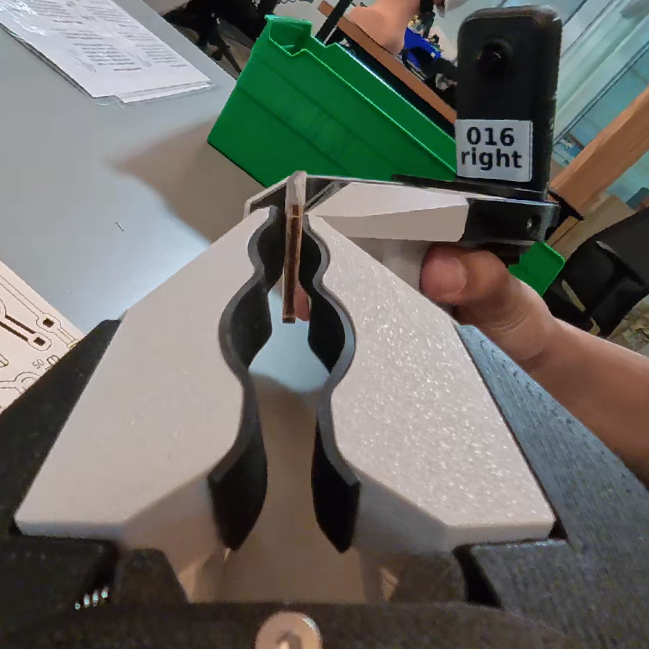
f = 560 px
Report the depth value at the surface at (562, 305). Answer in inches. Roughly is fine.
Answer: ~83 inches
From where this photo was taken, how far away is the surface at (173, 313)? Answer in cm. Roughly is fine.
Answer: ~10 centimeters
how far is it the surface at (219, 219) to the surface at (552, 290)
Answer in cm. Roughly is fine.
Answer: ~198 centimeters
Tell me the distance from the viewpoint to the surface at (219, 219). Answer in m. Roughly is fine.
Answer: ~0.34 meters
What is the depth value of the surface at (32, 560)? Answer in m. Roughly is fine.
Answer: ~0.06 meters
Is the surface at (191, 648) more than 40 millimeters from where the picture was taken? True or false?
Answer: true
